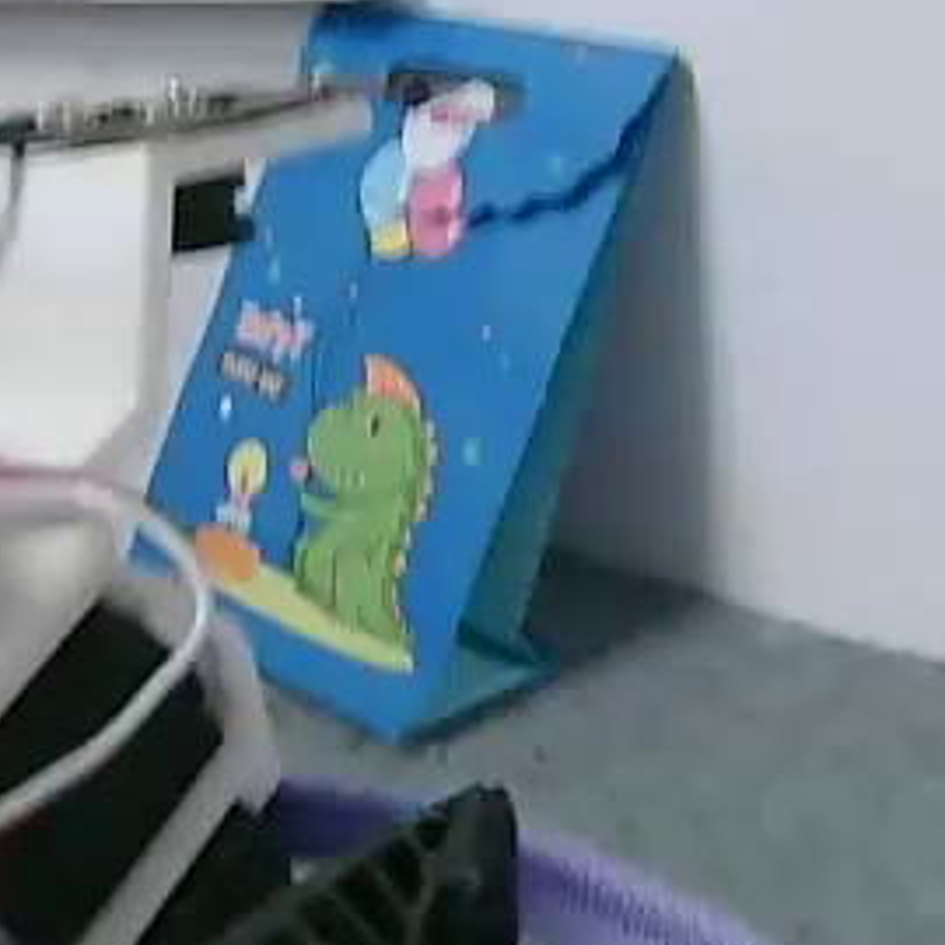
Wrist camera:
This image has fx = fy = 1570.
### How long do you think the blue gift bag is, in centimeters?
approx. 25.4 cm

